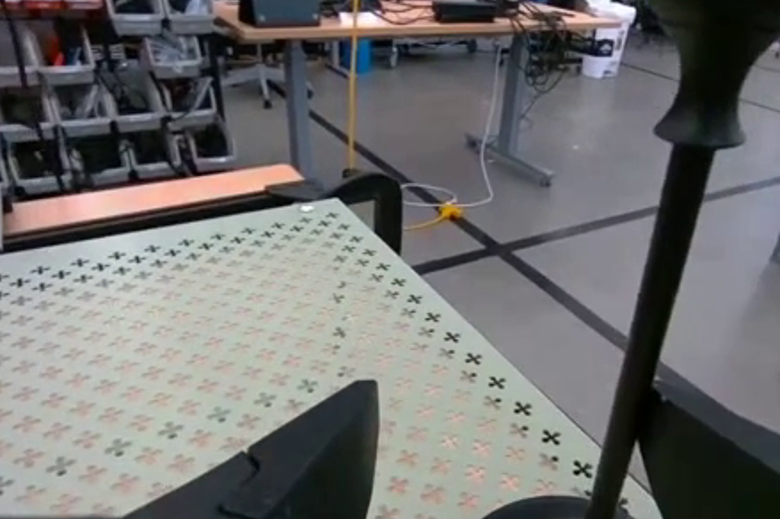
[request] Which way should you move, and how far in each direction, so you point directly at the black holder at pixel (633, 365)? Tell me briefly.
[reply] Adjust 21 mm right and 11 mm up.
